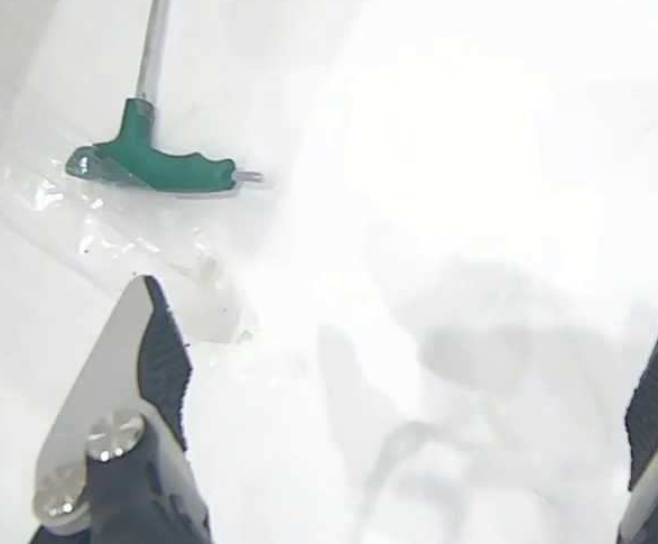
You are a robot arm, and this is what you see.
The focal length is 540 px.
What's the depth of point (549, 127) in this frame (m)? About 0.183 m
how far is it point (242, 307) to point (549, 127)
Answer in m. About 0.139 m
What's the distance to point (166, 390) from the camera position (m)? About 0.105 m
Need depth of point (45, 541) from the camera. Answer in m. About 0.089 m
